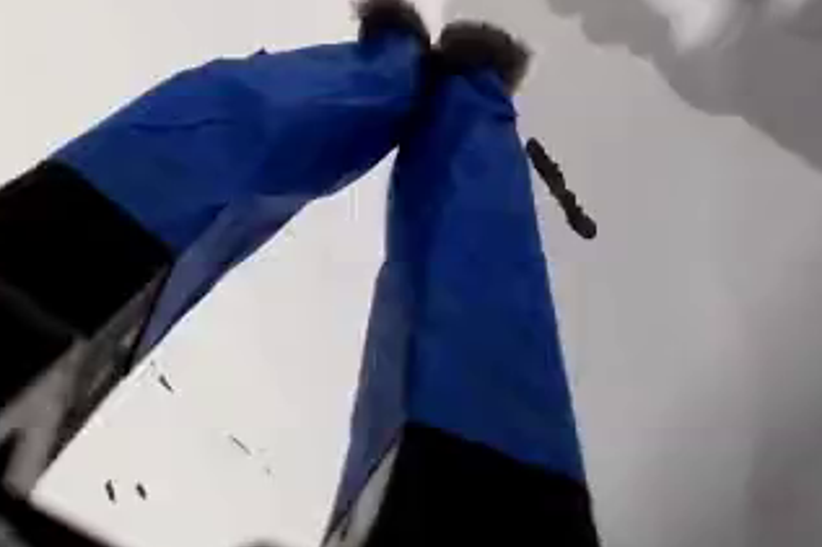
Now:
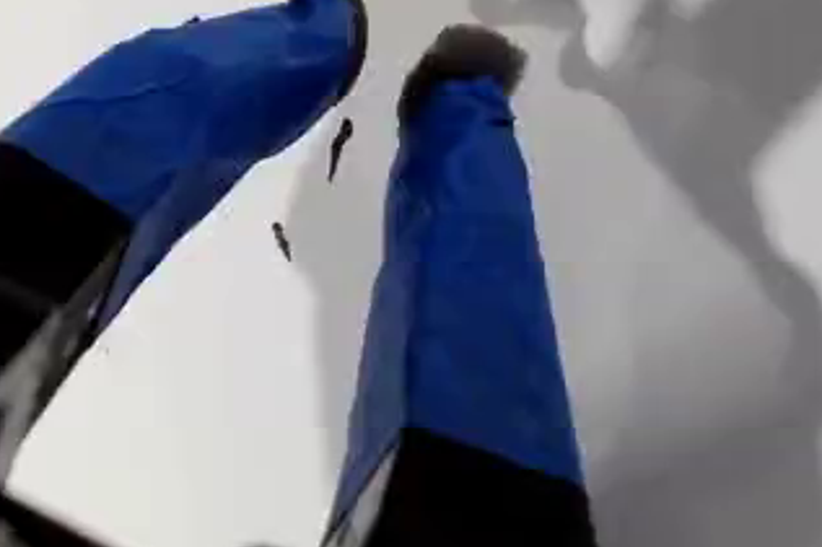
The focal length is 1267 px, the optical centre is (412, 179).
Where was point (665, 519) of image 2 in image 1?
out of view
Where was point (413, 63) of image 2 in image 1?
hidden
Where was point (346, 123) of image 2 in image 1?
hidden
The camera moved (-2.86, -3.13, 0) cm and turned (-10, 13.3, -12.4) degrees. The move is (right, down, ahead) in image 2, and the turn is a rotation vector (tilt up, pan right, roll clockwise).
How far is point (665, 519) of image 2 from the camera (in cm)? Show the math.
Same point in image 1: out of view, so can't triangulate
Depth ≈ 18.7 cm
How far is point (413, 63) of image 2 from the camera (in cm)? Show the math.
Same point in image 1: hidden, so can't triangulate
Depth ≈ 19.1 cm
